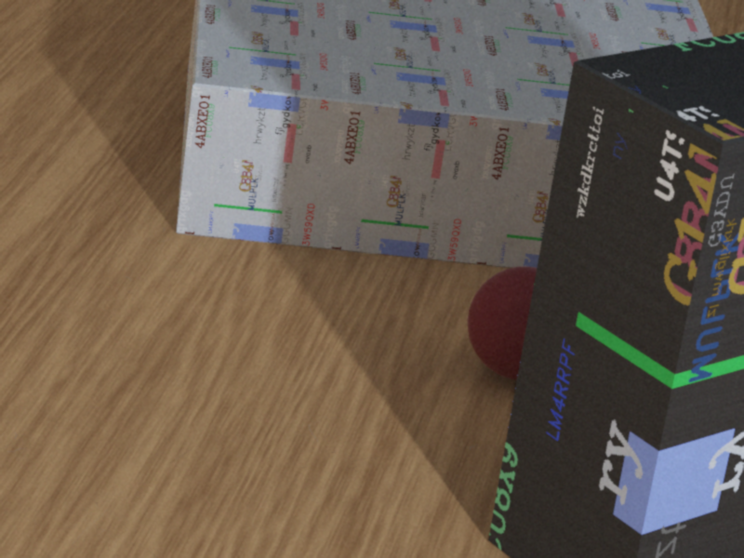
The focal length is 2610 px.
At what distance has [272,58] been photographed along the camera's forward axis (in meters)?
0.990

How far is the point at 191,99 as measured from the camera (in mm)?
959

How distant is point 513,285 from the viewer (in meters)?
0.895

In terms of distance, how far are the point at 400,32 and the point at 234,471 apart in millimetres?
263

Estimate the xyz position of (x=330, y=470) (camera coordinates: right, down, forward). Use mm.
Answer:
(-13, 62, 841)

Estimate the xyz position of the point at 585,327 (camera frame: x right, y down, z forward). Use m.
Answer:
(0.062, 0.014, 0.760)

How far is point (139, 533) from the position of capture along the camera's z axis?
0.792 metres

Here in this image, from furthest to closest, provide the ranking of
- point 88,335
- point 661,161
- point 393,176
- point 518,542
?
point 393,176
point 88,335
point 518,542
point 661,161

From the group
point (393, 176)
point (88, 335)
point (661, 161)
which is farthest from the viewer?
point (393, 176)

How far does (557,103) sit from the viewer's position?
98.6cm

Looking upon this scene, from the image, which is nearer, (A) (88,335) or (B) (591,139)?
(B) (591,139)

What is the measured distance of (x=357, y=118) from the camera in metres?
0.965

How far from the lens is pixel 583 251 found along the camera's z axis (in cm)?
75.4

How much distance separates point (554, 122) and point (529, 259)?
57mm

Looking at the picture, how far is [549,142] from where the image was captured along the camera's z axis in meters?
0.972

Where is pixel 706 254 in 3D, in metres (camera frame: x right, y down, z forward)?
(0.092, -0.007, 0.718)

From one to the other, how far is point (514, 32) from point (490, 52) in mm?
29

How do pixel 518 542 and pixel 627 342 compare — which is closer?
pixel 627 342

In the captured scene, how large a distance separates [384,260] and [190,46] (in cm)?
21.5

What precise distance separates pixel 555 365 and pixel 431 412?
0.118 meters

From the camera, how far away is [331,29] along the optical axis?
1.026 meters

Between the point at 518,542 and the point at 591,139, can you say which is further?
the point at 518,542

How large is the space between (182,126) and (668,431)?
1.265ft
